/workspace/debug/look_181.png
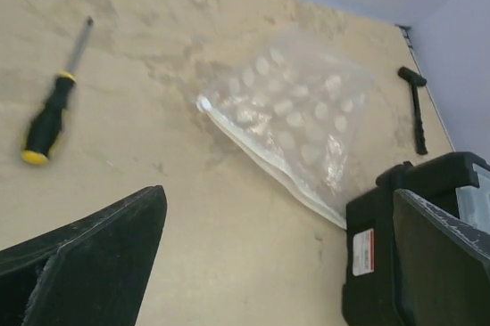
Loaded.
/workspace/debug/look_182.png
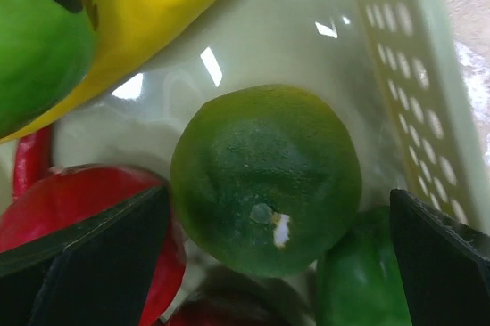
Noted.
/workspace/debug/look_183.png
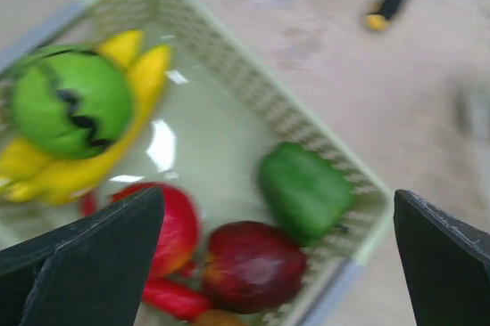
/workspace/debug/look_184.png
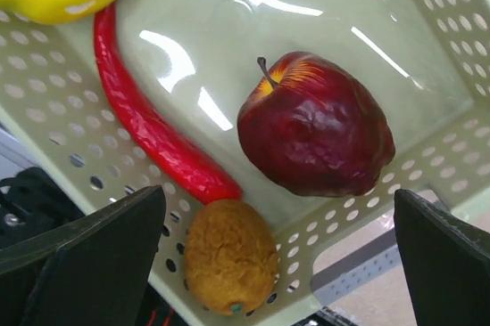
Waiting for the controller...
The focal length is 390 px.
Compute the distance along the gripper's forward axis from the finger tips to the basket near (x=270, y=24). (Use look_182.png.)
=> Around 0.064 meters
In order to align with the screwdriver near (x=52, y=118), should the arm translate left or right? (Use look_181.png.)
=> Left
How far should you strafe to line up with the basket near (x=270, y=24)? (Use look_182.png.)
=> Left by 0.004 meters
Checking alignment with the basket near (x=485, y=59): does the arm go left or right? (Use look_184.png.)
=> Right
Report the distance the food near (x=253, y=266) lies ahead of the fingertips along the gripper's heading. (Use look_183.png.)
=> Around 0.038 meters
